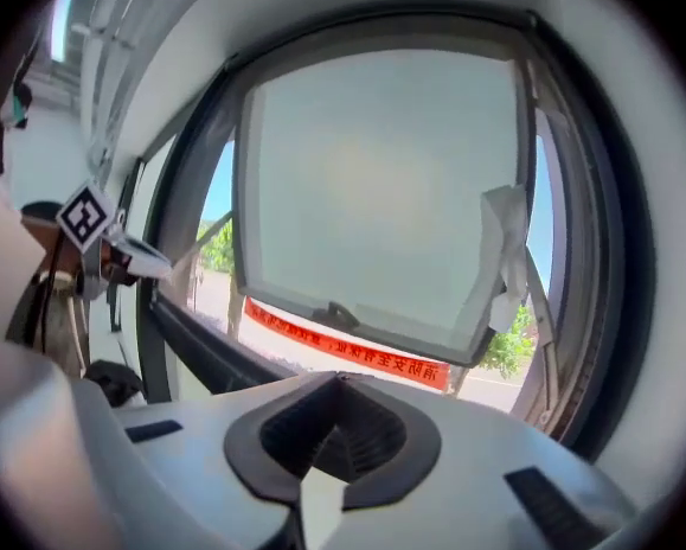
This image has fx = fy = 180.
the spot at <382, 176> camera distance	38 cm
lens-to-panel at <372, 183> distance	39 cm
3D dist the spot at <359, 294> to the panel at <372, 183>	28 cm
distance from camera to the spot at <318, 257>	49 cm
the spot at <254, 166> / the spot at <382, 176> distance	42 cm
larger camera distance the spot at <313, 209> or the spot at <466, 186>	the spot at <313, 209>
